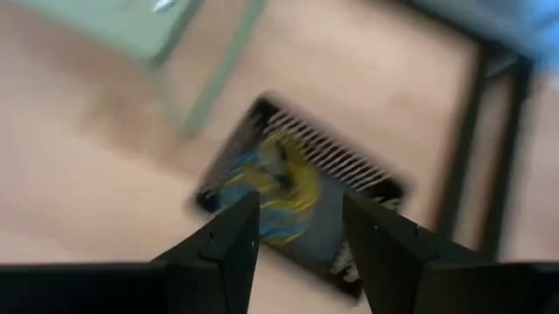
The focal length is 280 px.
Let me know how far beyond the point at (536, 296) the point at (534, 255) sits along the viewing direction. 27.8 cm
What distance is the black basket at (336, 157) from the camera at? 26.0 cm
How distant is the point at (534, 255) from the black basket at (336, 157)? 26.2 cm
